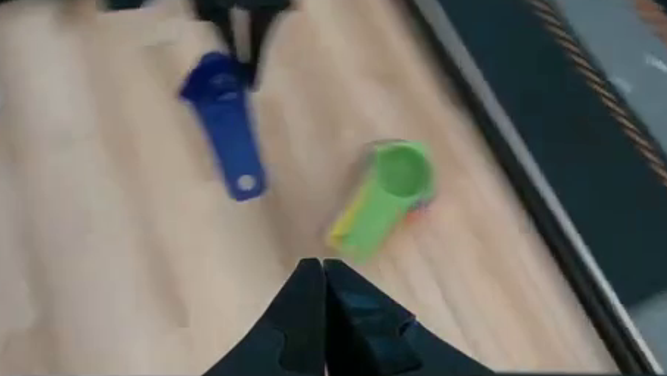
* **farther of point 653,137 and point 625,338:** point 653,137
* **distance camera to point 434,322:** 19.8 in
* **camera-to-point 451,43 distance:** 24.3 in
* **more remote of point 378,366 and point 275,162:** point 275,162
